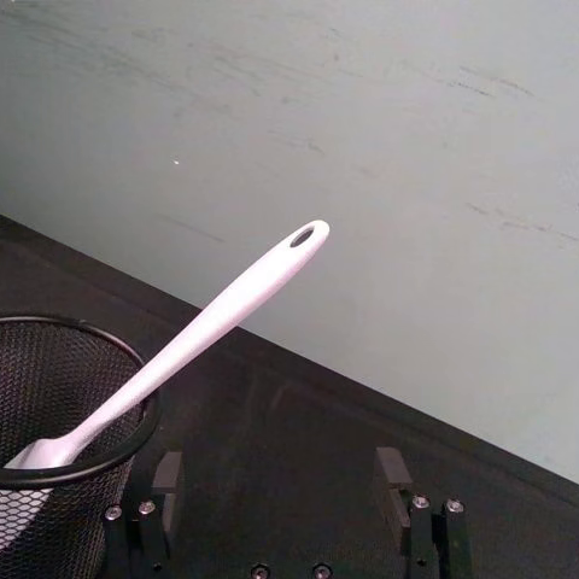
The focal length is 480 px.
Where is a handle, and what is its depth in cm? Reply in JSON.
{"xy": [288, 256], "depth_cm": 17.3}
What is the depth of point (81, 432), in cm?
18.5
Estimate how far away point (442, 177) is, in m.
0.62
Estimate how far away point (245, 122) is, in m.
0.67
